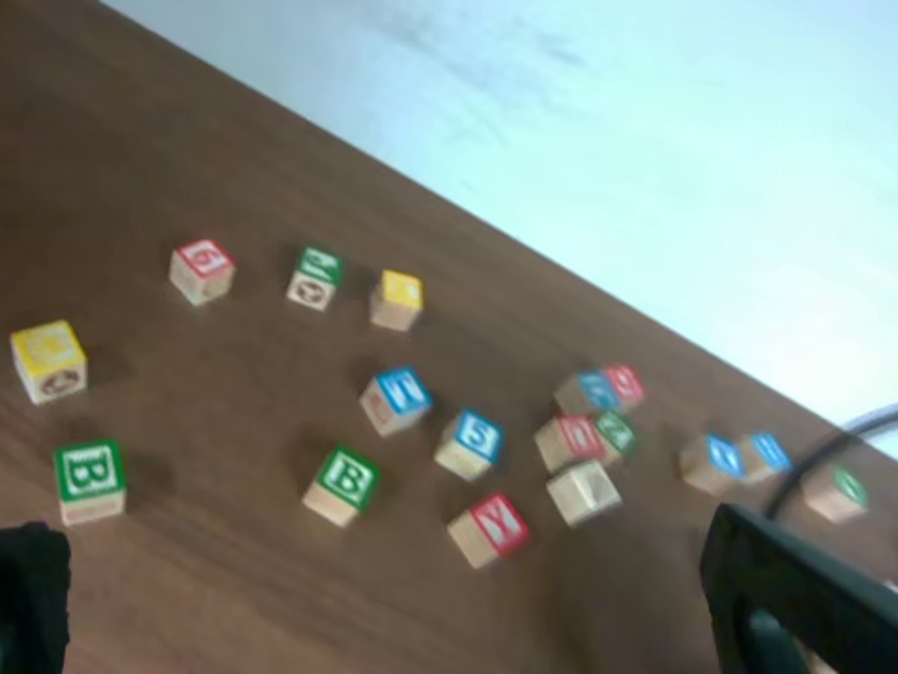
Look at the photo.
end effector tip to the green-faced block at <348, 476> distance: 10.5 in
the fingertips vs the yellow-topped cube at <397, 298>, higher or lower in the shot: lower
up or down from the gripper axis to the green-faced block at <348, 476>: down
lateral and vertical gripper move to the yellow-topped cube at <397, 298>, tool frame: right: 0.9 in; down: 4.1 in
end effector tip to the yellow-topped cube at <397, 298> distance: 14.6 in
